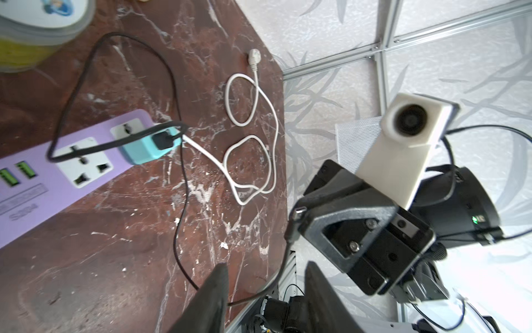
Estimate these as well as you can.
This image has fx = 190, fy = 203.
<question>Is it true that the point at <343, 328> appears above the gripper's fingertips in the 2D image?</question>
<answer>no</answer>
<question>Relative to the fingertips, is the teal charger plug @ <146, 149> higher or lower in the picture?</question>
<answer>higher</answer>
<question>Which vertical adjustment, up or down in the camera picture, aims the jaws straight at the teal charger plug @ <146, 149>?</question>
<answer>up</answer>
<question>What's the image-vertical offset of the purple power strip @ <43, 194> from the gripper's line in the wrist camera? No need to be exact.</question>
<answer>up: 3 mm</answer>
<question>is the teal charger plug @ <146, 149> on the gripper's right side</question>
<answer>no</answer>
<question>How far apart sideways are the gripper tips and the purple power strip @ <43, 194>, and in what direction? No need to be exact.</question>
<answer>left: 173 mm</answer>
